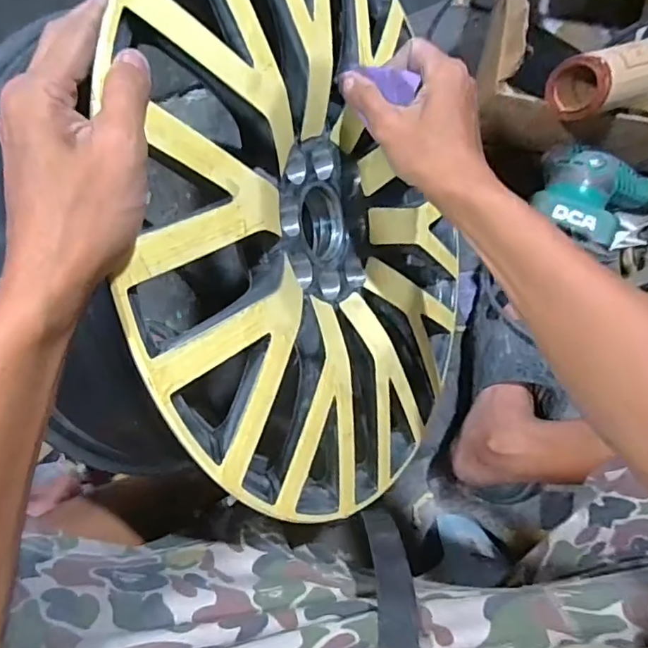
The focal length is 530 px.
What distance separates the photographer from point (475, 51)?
29.49 inches

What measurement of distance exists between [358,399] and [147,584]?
22.3 centimetres

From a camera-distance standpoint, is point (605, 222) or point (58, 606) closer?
point (58, 606)

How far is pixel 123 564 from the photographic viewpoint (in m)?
0.330

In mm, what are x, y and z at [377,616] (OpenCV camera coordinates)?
(29, 177, 327)

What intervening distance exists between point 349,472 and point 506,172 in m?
0.552

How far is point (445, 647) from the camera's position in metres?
0.333

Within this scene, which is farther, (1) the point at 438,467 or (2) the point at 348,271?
(1) the point at 438,467

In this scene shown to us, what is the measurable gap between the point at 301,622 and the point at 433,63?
0.390 meters

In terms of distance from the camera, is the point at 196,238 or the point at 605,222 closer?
the point at 196,238

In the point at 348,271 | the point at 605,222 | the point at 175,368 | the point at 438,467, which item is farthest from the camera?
the point at 438,467

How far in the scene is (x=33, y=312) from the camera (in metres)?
0.203

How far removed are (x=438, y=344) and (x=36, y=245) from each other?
464 mm

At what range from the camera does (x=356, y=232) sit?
0.495 metres

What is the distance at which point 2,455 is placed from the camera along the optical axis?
199 mm

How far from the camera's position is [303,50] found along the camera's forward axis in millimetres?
381

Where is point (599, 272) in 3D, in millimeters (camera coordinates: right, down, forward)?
(166, -31, 365)

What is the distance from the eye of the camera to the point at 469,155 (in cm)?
39.5

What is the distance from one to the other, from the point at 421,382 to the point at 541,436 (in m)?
0.134

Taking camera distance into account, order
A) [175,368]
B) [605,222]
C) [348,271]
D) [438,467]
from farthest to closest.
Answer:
[438,467] → [605,222] → [348,271] → [175,368]

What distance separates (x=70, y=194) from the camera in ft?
0.683

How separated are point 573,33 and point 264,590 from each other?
2.496ft

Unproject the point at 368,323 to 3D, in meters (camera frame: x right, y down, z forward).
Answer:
(0.033, 0.000, 0.469)
